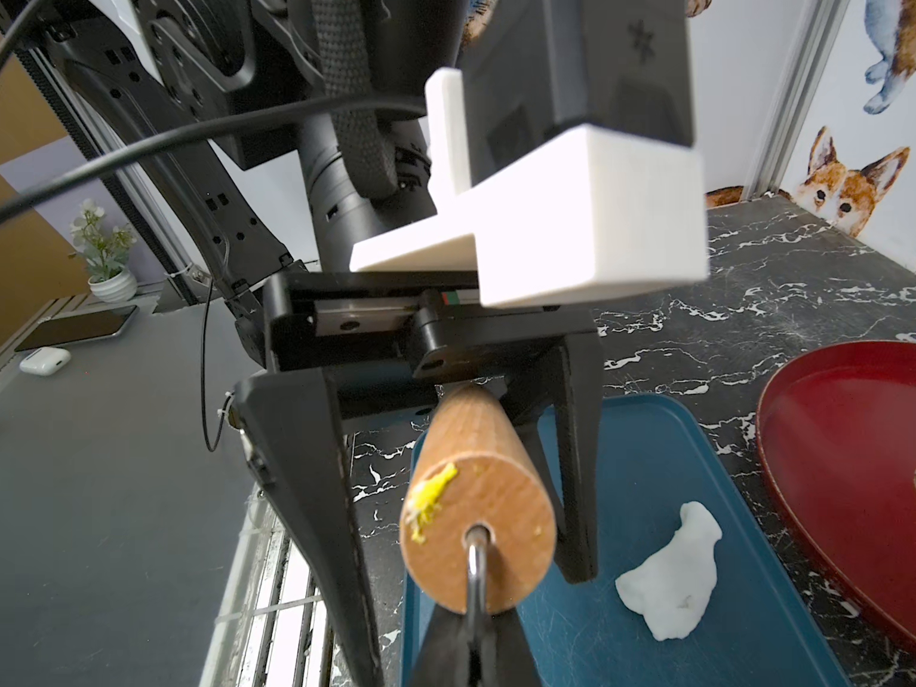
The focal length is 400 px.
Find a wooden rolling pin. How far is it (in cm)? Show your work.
Position in the image: (475, 484)
Edge pixels: (400, 540), (536, 472)
Size in pixels = sqrt((536 - 400)^2 + (540 - 472)^2) = 152 px
Actual size: about 3.0 cm
Distance = focal length * actual size / size in pixels = 400 * 3.0 / 152 = 7.9 cm
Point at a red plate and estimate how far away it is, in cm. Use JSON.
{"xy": [912, 439], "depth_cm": 35.3}
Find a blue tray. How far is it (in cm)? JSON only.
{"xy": [753, 663], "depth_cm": 25.7}
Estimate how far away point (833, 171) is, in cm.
61.7
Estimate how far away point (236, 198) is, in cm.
36.2
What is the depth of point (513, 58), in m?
0.068
